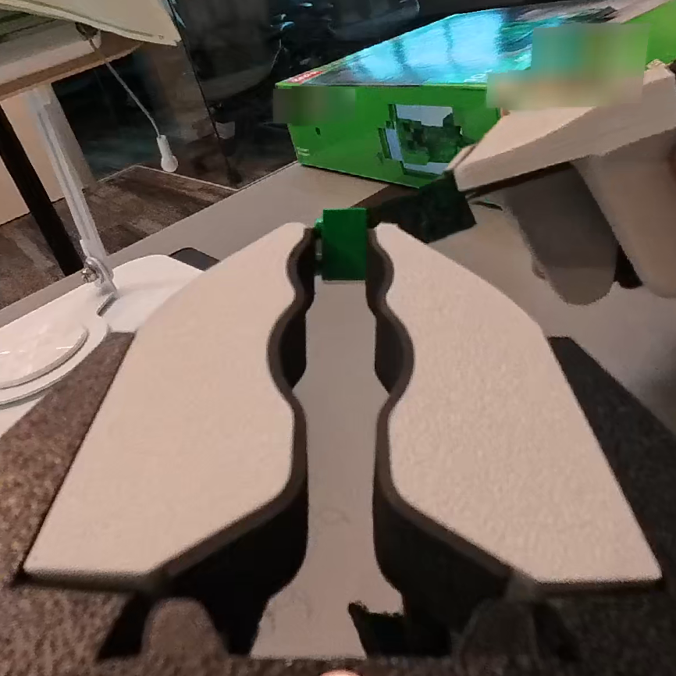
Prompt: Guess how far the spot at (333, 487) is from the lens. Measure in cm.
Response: 23.6 cm

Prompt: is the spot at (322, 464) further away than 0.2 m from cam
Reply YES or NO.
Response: YES

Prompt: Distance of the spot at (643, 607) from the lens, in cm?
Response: 6.4 cm

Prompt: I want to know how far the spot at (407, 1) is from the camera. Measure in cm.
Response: 334.1 cm

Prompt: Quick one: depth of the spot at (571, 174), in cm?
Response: 19.7 cm

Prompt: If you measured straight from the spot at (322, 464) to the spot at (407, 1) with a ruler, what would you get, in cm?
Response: 367.3 cm

